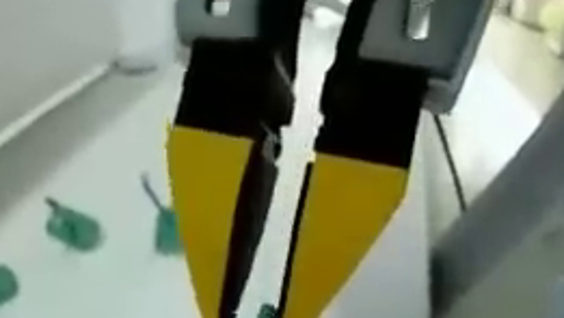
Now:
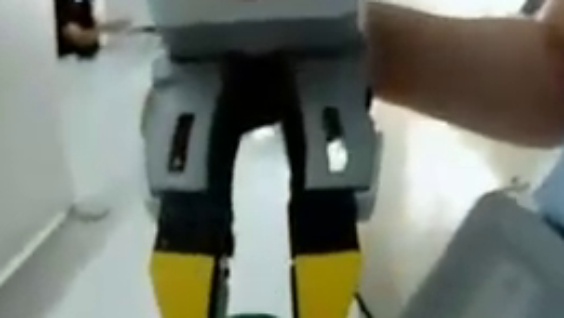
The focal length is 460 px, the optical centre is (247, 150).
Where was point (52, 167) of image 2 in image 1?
[100, 14]
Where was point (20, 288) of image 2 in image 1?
[45, 132]
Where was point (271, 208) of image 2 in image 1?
hidden
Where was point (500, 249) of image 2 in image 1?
out of view
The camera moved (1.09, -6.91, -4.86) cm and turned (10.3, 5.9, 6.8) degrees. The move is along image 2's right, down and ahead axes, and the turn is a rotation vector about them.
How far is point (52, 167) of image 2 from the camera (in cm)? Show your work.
Match in image 1: (100, 14)
Lens distortion: too large to triangulate
Depth ~ 56.7 cm
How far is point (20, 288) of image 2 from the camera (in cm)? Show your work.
Match in image 1: (45, 132)
Lens distortion: too large to triangulate
Depth ~ 44.0 cm
